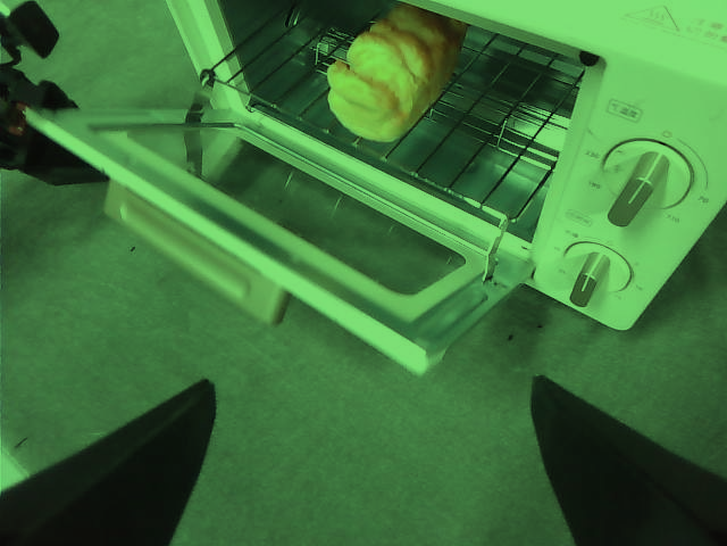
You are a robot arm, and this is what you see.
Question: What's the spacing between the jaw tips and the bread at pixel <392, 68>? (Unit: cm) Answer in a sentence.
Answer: The bread at pixel <392, 68> lies roughly 24.2 centimetres from the fingertips.

